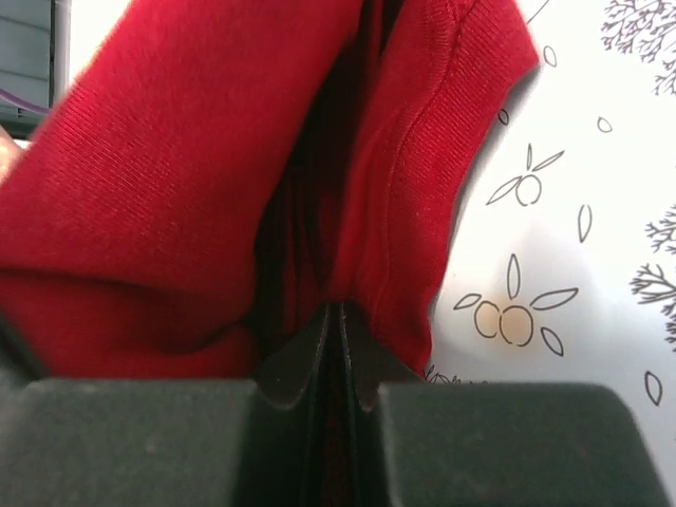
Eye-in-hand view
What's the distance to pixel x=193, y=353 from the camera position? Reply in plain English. Roughly 3.8 inches.
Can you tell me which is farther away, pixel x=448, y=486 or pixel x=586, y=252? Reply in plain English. Pixel x=586, y=252, I'd say.
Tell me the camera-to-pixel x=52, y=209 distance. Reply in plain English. That's 2.5 inches.
